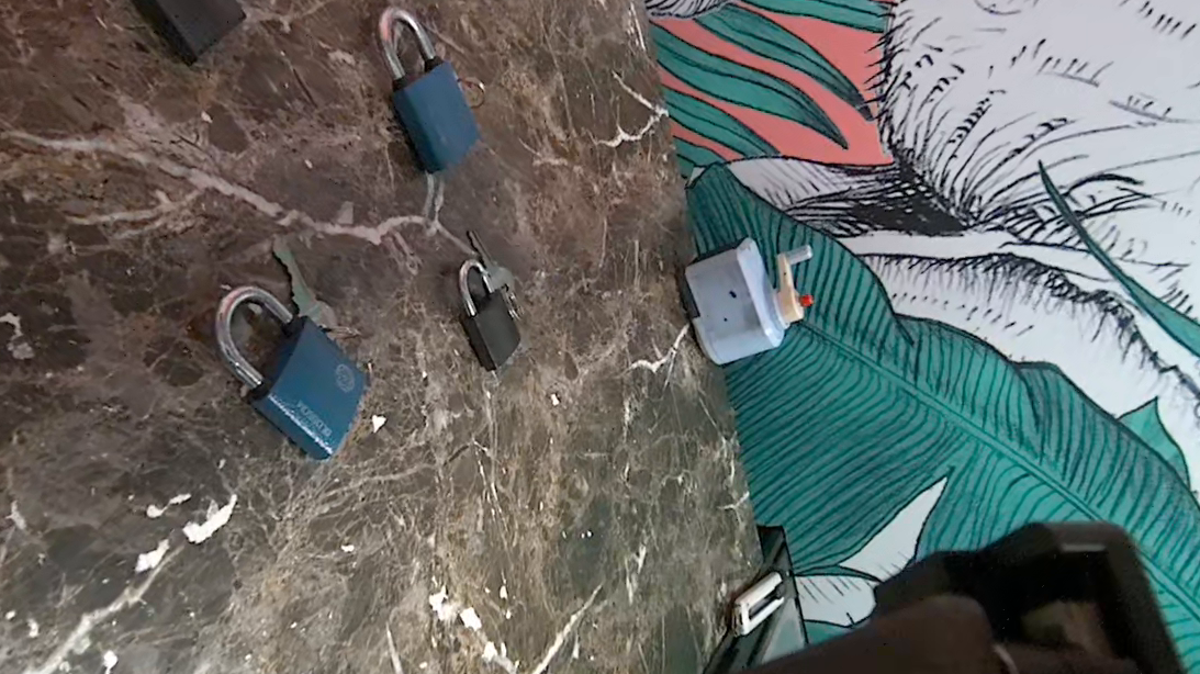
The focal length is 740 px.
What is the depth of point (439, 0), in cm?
39.7
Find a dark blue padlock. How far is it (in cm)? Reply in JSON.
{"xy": [310, 393], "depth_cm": 26.5}
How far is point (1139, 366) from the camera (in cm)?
60.0
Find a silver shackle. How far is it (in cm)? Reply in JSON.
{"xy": [258, 298], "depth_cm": 25.8}
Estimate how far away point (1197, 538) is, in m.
0.603
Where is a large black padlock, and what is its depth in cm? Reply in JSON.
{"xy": [186, 0], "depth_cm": 25.1}
